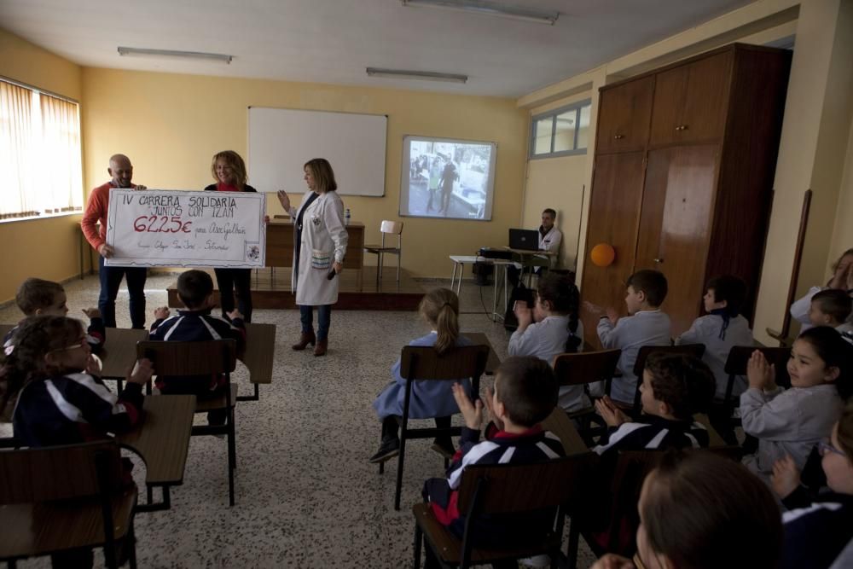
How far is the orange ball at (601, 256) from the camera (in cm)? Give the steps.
Edge pixels: (589, 255), (615, 255)
Actual size ≈ 22.6 cm
Size in pixels = 615 − 589 = 26 px
Focal length ≈ 530 px
Depth = focal length × actual size / size in pixels = 530 × 22.6 / 26 = 460.7 cm
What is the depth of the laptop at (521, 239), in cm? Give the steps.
Edge pixels: (508, 239), (539, 239)
Actual size ≈ 37.6 cm
Size in pixels = 539 − 508 = 31 px
Depth = focal length × actual size / size in pixels = 530 × 37.6 / 31 = 642.8 cm
